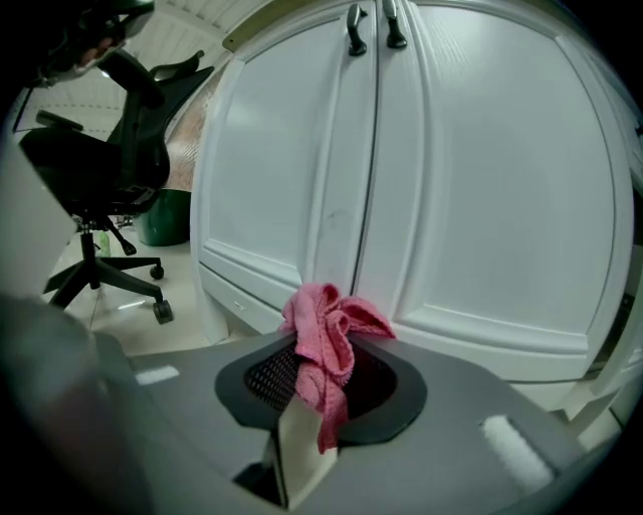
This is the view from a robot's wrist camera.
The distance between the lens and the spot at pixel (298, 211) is 12.4 centimetres.
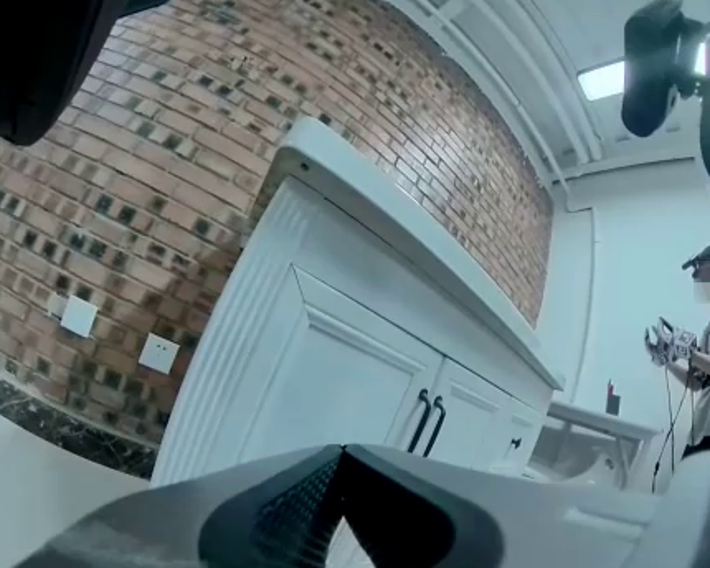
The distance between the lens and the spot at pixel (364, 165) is 26.8 centimetres.
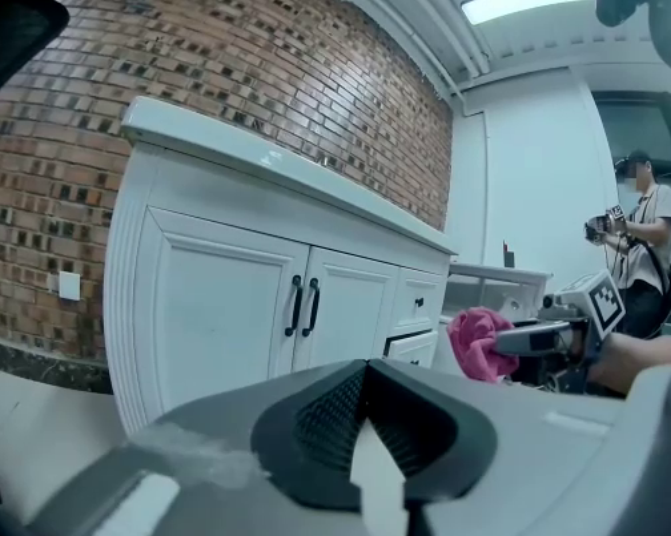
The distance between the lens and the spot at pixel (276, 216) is 35.4 centimetres.
